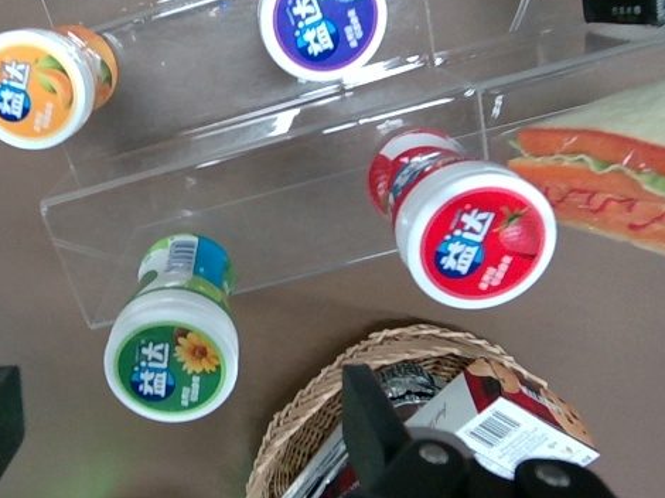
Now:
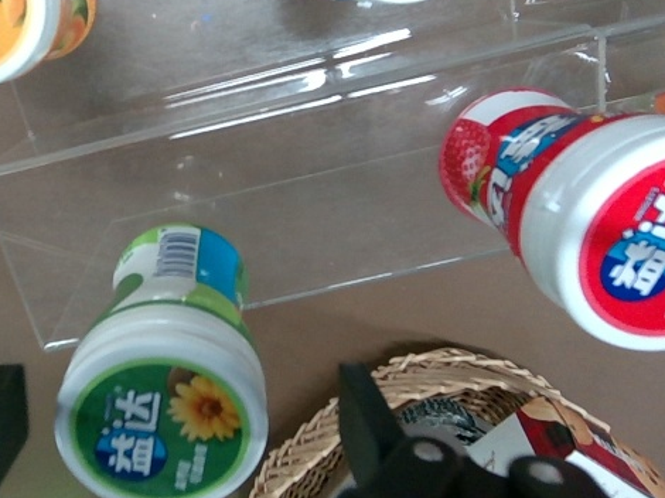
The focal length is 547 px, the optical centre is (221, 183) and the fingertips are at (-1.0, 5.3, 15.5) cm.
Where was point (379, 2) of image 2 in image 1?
[310, 80]
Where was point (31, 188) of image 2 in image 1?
[78, 212]
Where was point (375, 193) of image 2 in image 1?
[324, 205]
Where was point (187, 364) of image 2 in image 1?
[185, 325]
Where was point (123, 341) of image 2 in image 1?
[144, 312]
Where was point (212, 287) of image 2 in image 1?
[205, 278]
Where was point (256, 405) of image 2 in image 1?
[230, 351]
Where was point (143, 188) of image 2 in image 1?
[157, 207]
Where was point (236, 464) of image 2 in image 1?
[219, 389]
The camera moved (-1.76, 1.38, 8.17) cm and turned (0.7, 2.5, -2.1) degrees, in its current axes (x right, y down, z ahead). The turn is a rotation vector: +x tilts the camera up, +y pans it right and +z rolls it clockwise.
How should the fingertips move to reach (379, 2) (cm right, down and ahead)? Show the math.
Match in image 1: (310, 80)
Lens distortion: small
With the camera's turn undone = (310, 80) rotated by (-0.7, -2.5, 2.1) degrees = (289, 90)
Disparity in x = 289 - 379 = -90 px
Pixels from centre = 289 - 221 = 68 px
Depth = (focal length * move right - pixels from centre * move ahead) / disparity = (547 * (-1.76) - 68 * 8.17) / (-90) = (-962.72 - 555.56) / (-90) = -1518.28 / (-90) = 16.9 cm
Right of the camera = (x - centre x) * depth / focal length = (379 - 221) * 16.9 / 547 = 4.9 cm
Down from the camera = (y - centre y) * depth / focal length = (2 - 183) * 16.9 / 547 = -5.6 cm
From the fingertips = (right, down, depth) - fingertips = (4.9, -5.6, 16.9) - (-1.0, 5.3, 15.5) = (5.9, -10.9, 1.4) cm
If I closed now, would that point be between the fingertips? no
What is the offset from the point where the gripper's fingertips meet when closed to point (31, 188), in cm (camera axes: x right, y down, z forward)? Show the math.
Match in image 1: (78, 212)
Lens distortion: small
With the camera's turn undone = (78, 212) rotated by (-0.7, -2.5, 2.1) degrees = (51, 213)
Disparity in y = 213 - 188 = 25 px
Pixels from centre = 213 - 183 = 30 px
Depth = (focal length * move down - pixels from centre * move ahead) / disparity = (547 * 1.38 - 30 * 8.17) / 25 = (754.86 - 245.1) / 25 = 509.76 / 25 = 20.4 cm
Right of the camera = (x - centre x) * depth / focal length = (31 - 221) * 20.4 / 547 = -7.1 cm
Down from the camera = (y - centre y) * depth / focal length = (188 - 183) * 20.4 / 547 = 0.2 cm
From the fingertips = (right, down, depth) - fingertips = (-7.1, 0.2, 20.4) - (-1.0, 5.3, 15.5) = (-6.1, -5.1, 4.9) cm
If I closed now, would that point be between the fingertips? no
